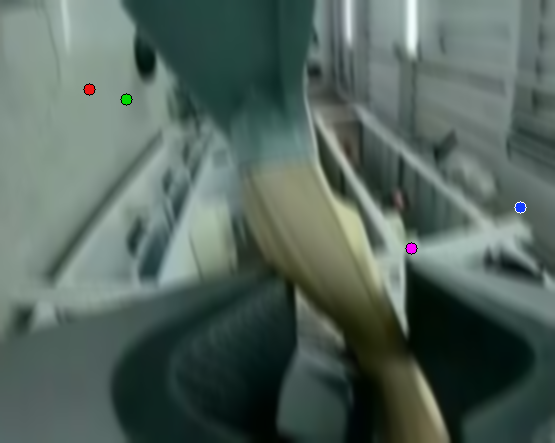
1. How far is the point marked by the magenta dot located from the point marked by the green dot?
About 2.10 m apart.
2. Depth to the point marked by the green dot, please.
Its depth is about 2.11 m.
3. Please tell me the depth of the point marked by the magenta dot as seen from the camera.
Roughly 1.15 m from the viewpoint.
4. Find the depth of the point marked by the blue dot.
I'd estimate 1.75 m.
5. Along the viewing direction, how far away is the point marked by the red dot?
Roughly 1.65 m from the viewpoint.
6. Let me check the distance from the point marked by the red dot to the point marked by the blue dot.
It comes to 2.84 m.
